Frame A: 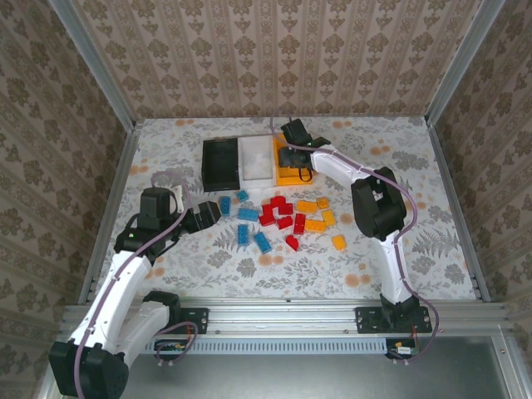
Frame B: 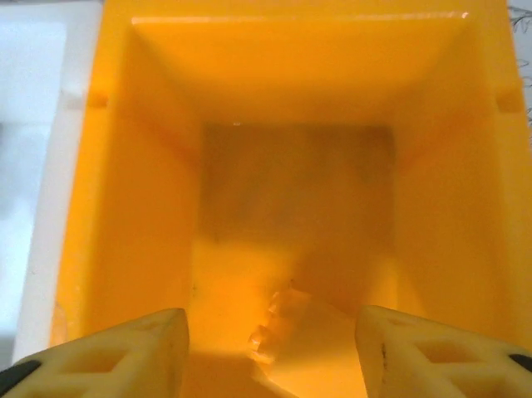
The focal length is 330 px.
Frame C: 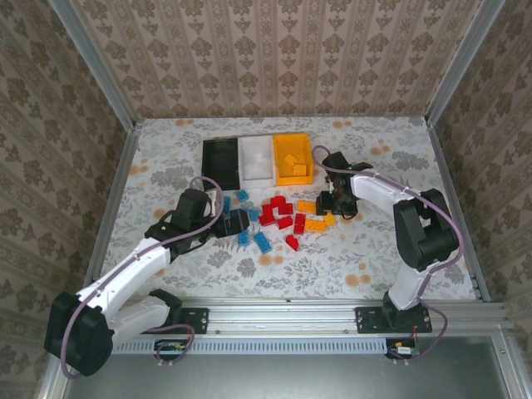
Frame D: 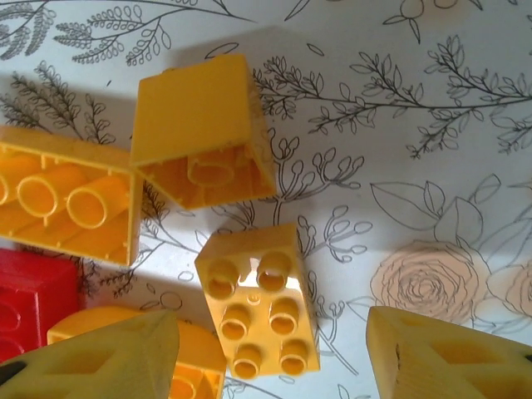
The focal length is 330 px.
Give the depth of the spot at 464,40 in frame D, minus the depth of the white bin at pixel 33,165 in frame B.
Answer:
-8.9 centimeters
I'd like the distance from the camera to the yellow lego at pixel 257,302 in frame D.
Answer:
10.3 centimeters
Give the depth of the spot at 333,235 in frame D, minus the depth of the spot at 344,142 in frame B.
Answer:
-4.9 centimeters
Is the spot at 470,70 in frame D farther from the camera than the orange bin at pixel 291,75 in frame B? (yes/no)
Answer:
No
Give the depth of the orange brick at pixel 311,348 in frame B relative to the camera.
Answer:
12.1 centimeters
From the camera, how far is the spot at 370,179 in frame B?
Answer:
15.8 centimeters
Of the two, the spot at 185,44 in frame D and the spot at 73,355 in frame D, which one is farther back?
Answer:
The spot at 185,44 in frame D
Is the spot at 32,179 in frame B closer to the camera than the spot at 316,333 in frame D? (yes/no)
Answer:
No
